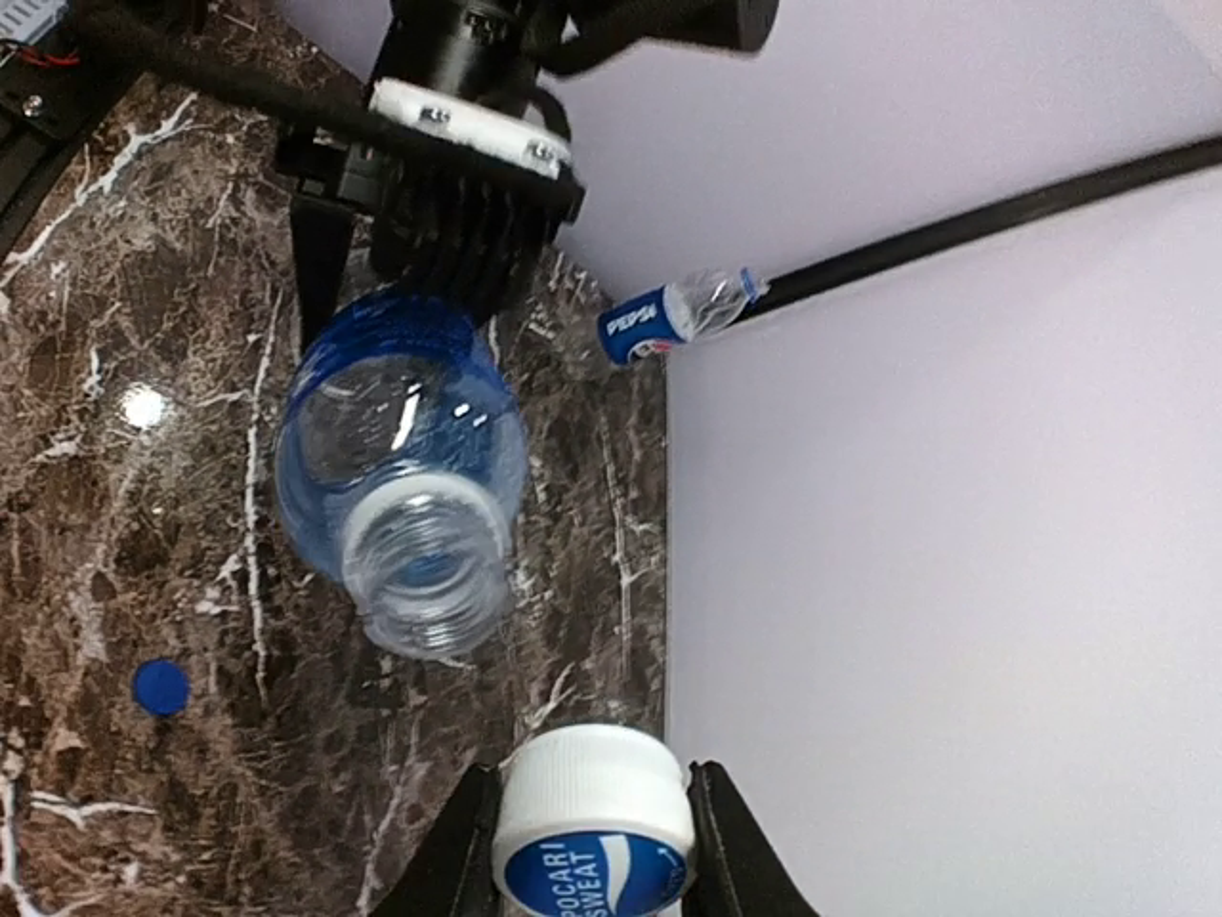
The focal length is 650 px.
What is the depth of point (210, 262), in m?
0.375
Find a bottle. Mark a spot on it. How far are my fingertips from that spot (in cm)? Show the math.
Where the fingertips would meet: at (595, 791), depth ≈ 9.4 cm
Bottle: at (401, 447), depth ≈ 13.0 cm
Forward = object depth - fingertip depth = 13.0 - 9.4 = 3.6 cm
Right of the fingertips ≈ -3.9 cm
Down from the fingertips ≈ -5.4 cm
Total distance = √(forward² + right² + down²) = √(3.6² + (-3.9)² + (-5.4)²) = 7.6 cm
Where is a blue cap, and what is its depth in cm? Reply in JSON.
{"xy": [159, 686], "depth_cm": 28.4}
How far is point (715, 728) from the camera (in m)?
0.677
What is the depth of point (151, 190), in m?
0.341
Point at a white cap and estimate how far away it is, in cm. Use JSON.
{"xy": [596, 831], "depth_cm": 7.2}
